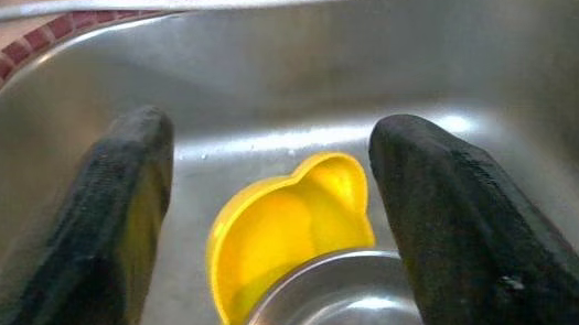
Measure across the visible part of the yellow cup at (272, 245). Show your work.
Actual span ~ 11.6 cm
Endpoints: (212, 293), (364, 172)
Span in pixels = sqrt((364 - 212)**2 + (293 - 172)**2) = 194 px
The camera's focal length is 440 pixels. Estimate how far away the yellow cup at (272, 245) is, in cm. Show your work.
Distance from the camera = focal length * actual span / span in pixels = 440 * 11.6 / 194 = 26.3 cm
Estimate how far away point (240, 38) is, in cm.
33.0
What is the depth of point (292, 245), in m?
0.292
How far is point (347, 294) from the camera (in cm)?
27.2
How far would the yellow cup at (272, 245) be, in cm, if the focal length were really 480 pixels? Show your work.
Distance from the camera = focal length * actual span / span in pixels = 480 * 11.6 / 194 = 28.7 cm
